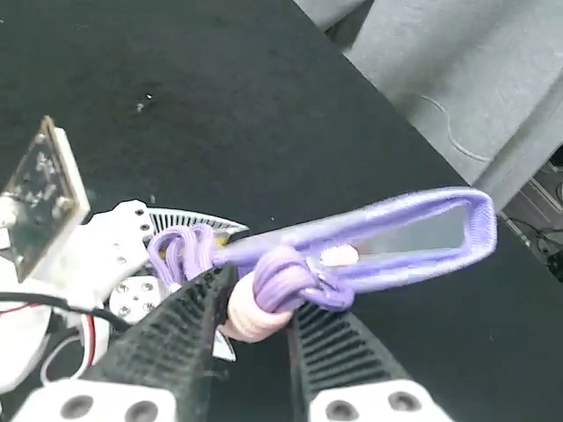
1. which is nearer, the spot at pixel (163, 344) or the spot at pixel (494, 362)
spot at pixel (163, 344)
2. Find the depth of the spot at pixel (515, 312). (in centimetres) Leave out the unit.
41.5
3. What's the z-distance of the spot at pixel (166, 203) from the camera, in centimetres? Leave out the unit.
39.7
4. I need the actual distance from the spot at pixel (163, 344) to the spot at pixel (515, 312), not the on-screen one. (in centimetres) Leave out the unit.
43.1
5. If you stretched a string from the spot at pixel (473, 326) straight to the spot at pixel (166, 203), how long would it be, in centimetres? Leave out the unit.
33.0
6. Does the spot at pixel (300, 32) sit beyond the 88 cm mark from the camera? Yes or no?
no
